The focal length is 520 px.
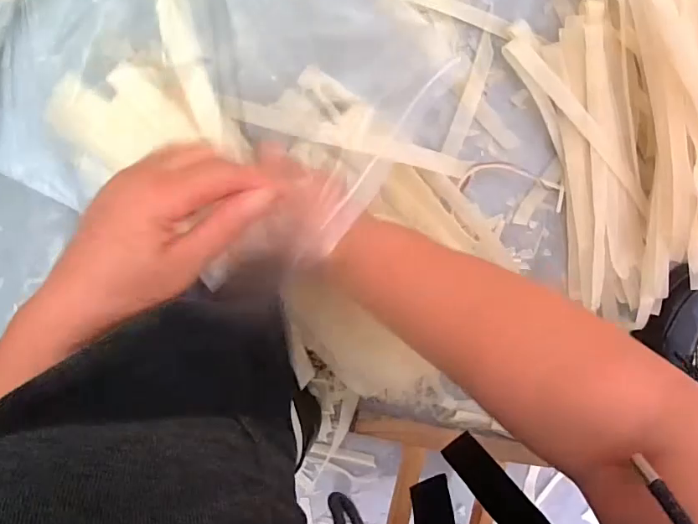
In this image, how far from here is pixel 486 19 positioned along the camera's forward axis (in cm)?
41.6

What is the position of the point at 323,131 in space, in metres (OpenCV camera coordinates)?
(-0.022, -0.107, 0.416)

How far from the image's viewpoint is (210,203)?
10.41 inches

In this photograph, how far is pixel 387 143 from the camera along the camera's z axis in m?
0.426

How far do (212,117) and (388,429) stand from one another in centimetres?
38.4

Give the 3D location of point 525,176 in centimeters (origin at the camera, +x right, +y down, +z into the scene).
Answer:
(16.7, -8.4, 46.9)

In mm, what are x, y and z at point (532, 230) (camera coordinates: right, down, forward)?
(185, -34, 498)

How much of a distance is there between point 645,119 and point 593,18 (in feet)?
0.390

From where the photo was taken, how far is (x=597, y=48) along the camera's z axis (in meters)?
0.396

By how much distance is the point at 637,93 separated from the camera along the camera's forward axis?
1.378 feet

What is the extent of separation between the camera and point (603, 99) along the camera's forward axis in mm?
422

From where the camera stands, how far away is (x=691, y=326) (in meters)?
0.498

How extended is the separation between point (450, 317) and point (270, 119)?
0.249 m

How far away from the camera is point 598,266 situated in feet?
1.586

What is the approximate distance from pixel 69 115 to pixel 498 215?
1.299 ft

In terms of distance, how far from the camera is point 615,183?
17.79 inches
